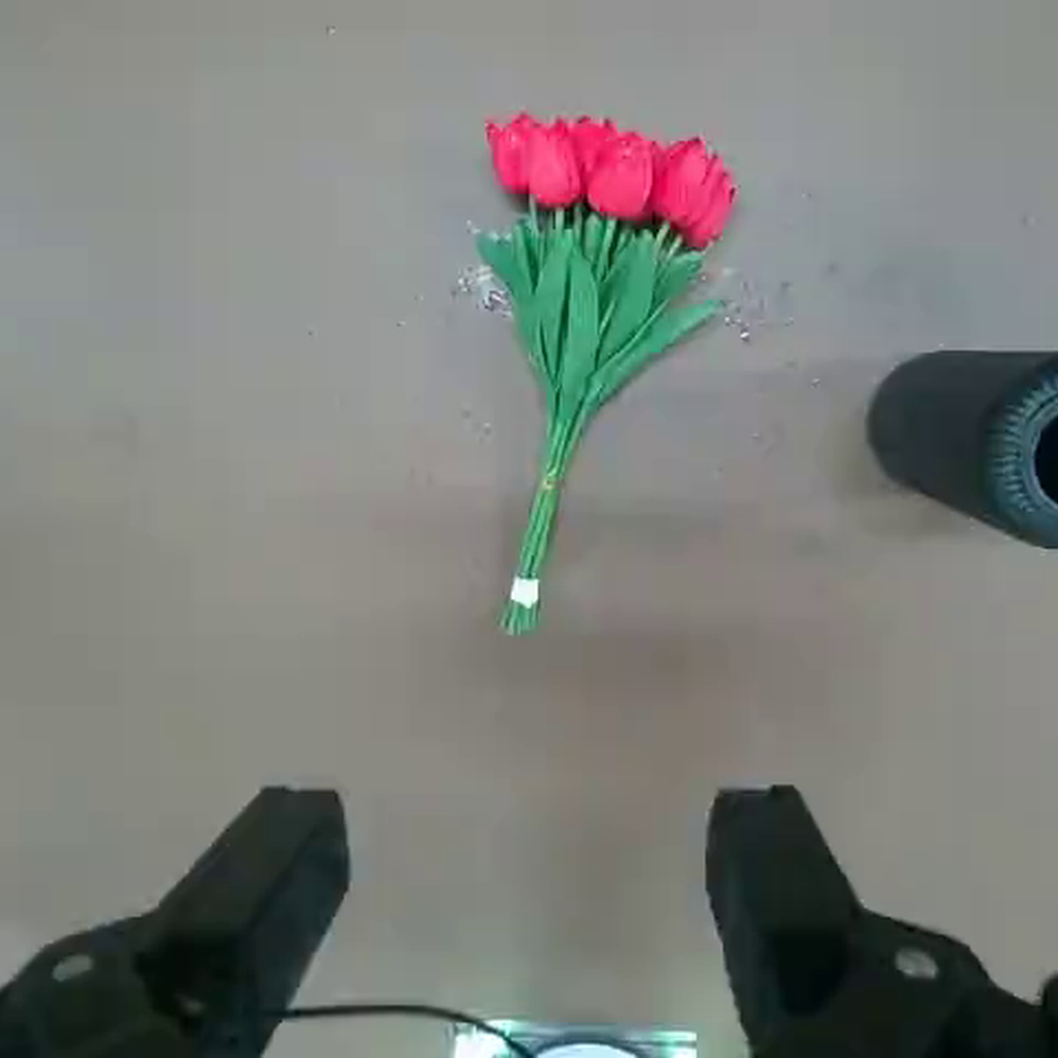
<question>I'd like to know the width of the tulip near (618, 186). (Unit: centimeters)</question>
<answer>Maybe 3.8 centimeters.</answer>
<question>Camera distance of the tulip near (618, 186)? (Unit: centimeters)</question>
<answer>Roughly 52.1 centimeters.</answer>
